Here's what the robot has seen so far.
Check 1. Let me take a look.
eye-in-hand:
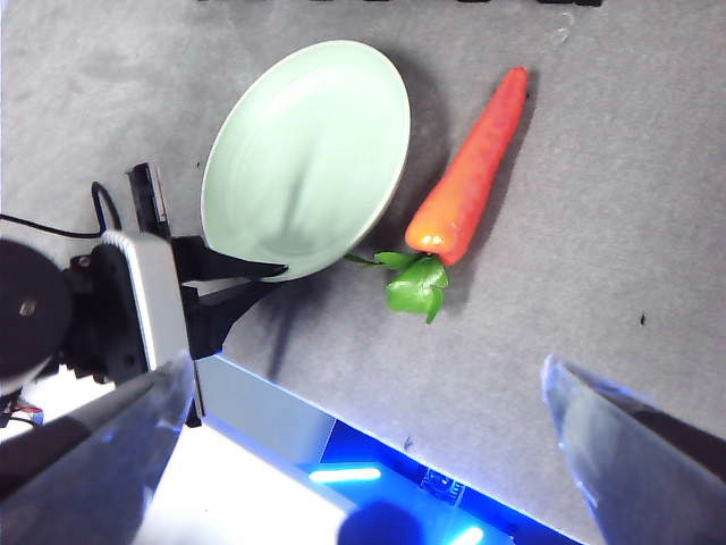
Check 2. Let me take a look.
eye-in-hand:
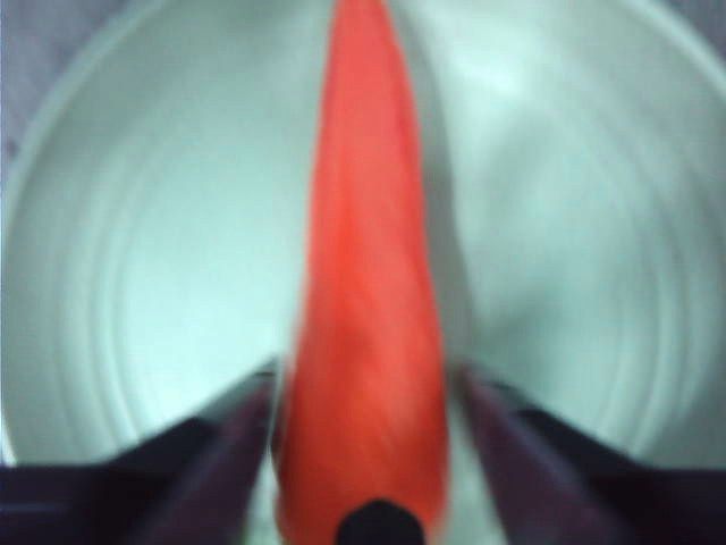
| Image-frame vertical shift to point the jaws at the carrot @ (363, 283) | Up. |
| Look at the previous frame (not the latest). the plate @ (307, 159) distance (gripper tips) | 12.6 inches. |
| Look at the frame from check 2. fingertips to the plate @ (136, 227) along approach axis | 1.6 inches. |
